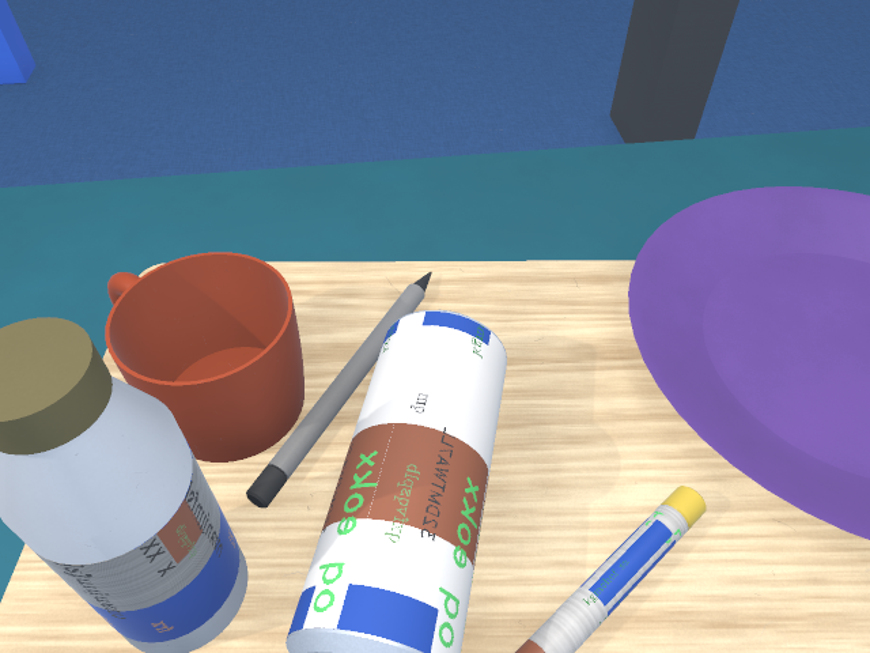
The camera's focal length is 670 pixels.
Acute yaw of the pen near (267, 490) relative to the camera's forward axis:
28 degrees
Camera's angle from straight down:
42 degrees
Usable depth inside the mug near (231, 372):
6cm
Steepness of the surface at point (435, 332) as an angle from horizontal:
4 degrees
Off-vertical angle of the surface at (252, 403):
2 degrees
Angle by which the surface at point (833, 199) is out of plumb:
67 degrees
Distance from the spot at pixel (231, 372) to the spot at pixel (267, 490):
5cm
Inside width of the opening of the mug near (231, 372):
7cm
